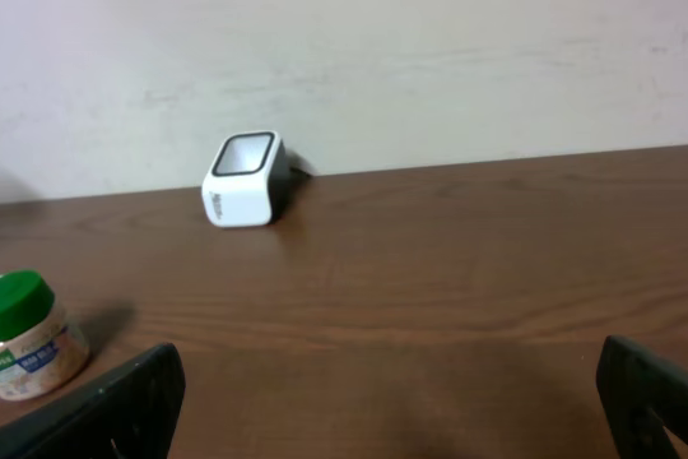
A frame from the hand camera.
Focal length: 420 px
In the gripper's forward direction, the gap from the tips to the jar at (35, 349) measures 166 mm.
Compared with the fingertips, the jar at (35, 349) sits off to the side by 260 mm left.
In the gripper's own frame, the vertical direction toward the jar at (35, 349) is down.
